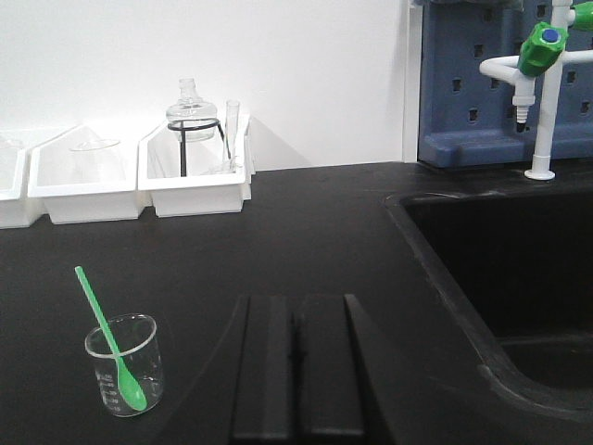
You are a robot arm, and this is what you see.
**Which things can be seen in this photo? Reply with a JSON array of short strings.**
["clear cup", "green spoon", "black countertop", "black sink", "white bins", "clear glassware", "blue panel", "white pipe fixture with green knobs", "dark gripper"]

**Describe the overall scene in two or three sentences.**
A dark gripper reaches over a black countertop that looks like a lab bench, with a sink set into its right side. A clear cup holding a green spoon stands on the left, and white bins with clear glassware line the back. Behind the sink are a blue panel and a white fixture with green knobs.

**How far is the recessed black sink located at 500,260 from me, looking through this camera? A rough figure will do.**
That's 0.74 m.

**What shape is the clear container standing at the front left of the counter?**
It is a round, open-topped cylinder.

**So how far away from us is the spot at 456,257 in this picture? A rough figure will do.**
Its depth is about 0.73 m.

